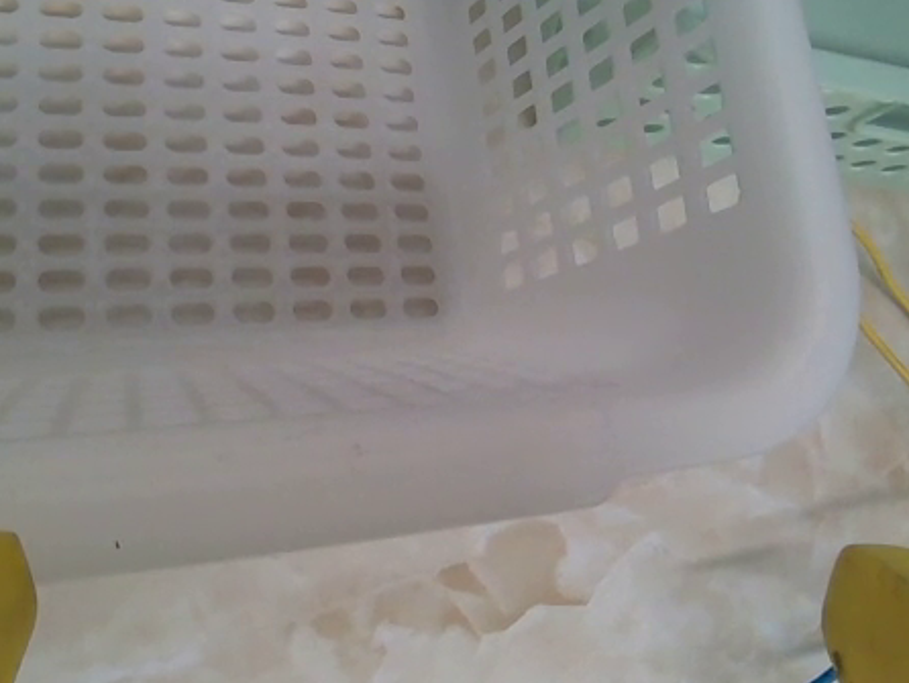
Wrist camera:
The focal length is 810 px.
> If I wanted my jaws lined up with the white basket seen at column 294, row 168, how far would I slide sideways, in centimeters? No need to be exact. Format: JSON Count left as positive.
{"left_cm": 4}
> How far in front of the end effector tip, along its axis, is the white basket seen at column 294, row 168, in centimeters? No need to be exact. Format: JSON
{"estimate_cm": 15}
